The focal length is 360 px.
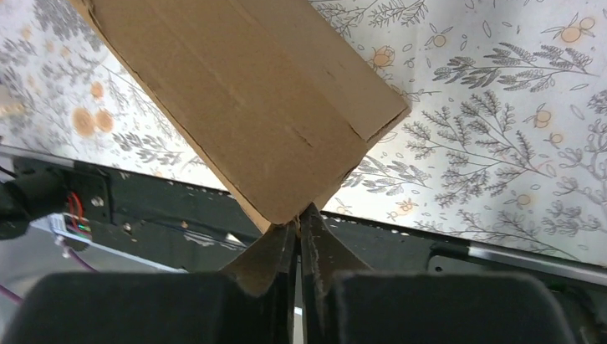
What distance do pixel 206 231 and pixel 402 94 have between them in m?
0.279

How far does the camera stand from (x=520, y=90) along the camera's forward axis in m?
0.280

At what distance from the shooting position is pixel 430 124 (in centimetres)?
31.2

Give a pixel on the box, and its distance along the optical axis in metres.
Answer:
[228,86], 0.154 metres

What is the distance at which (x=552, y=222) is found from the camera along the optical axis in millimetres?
296

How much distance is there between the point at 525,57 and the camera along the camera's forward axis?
0.273 metres

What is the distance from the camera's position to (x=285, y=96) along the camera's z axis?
15.4cm

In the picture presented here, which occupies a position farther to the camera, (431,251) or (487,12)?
(431,251)

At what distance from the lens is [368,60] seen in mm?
316

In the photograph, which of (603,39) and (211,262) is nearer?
(603,39)

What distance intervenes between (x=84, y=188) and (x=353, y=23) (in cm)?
42.6

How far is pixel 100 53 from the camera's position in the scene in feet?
1.417

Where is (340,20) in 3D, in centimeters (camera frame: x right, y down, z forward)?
(3.3, -13.4, 31.7)

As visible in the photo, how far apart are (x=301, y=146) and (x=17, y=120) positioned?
0.576 m

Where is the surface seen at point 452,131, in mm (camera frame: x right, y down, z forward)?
(127, -34, 307)

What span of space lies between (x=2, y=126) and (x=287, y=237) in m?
0.646

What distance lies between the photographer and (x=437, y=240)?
33.6cm
